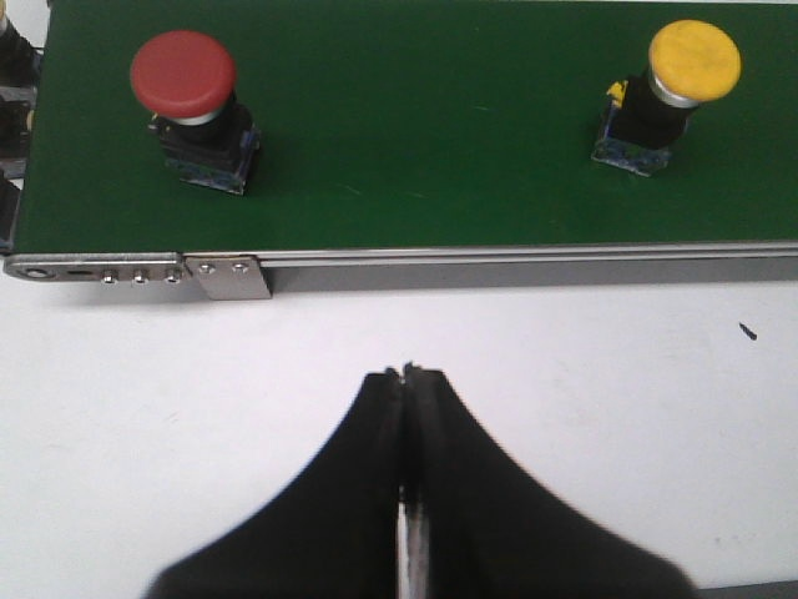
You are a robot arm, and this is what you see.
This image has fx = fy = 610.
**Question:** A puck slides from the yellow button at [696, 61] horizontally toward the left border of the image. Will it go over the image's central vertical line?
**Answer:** Yes.

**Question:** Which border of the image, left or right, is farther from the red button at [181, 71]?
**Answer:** Right.

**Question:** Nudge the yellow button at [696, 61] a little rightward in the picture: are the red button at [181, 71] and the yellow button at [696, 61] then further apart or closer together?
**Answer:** Further apart.

